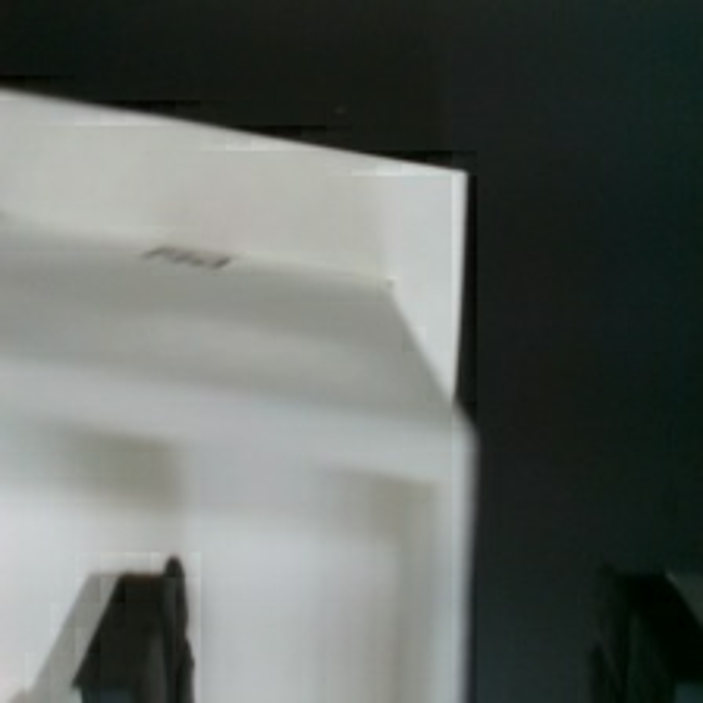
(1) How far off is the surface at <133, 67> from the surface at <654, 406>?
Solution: 197 millimetres
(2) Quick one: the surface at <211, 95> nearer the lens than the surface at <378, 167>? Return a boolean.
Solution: false
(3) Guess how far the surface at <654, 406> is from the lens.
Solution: 185 millimetres
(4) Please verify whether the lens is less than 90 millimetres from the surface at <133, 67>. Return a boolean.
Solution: false
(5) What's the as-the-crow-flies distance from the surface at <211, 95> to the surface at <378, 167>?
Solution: 63 millimetres
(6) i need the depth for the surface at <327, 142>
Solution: 172 millimetres
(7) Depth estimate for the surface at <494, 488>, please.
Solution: 186 millimetres
